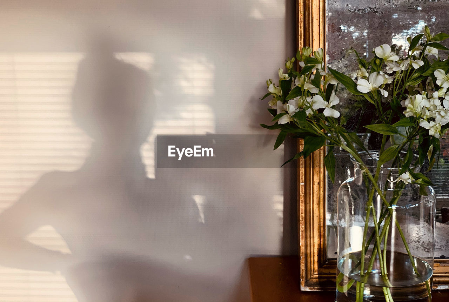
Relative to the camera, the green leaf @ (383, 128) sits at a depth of 0.759 m.
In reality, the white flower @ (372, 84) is 0.046 m wide.
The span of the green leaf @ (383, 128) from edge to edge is 0.017 m.
